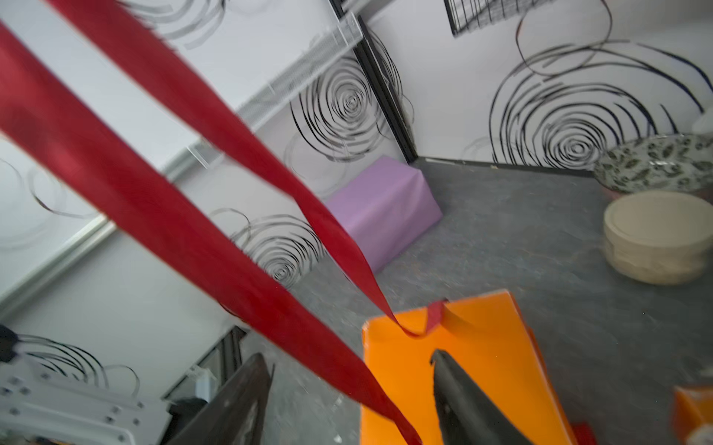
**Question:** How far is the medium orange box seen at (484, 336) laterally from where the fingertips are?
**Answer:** Right by 14 centimetres

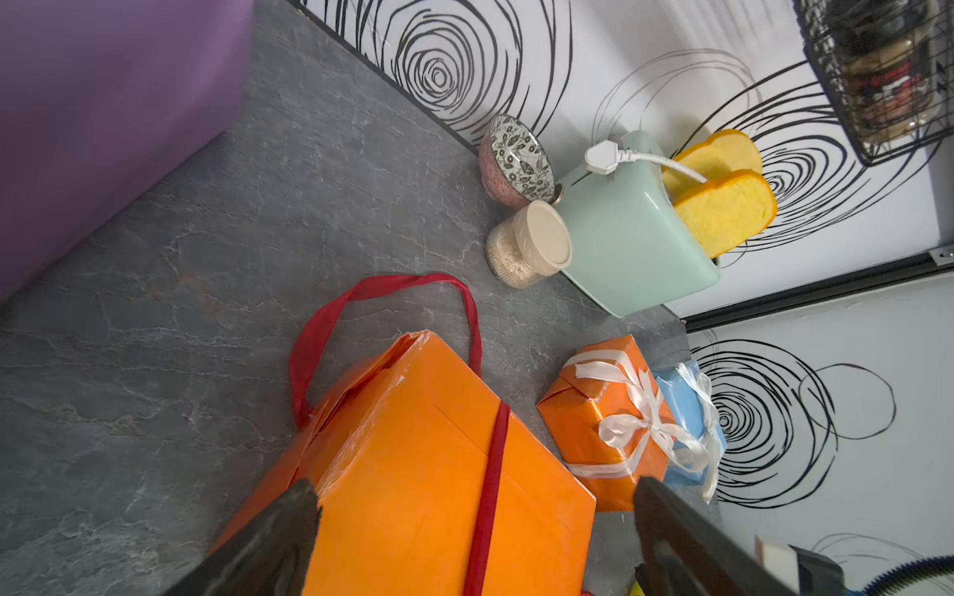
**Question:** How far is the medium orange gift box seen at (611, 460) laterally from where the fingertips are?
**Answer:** Right by 14 centimetres

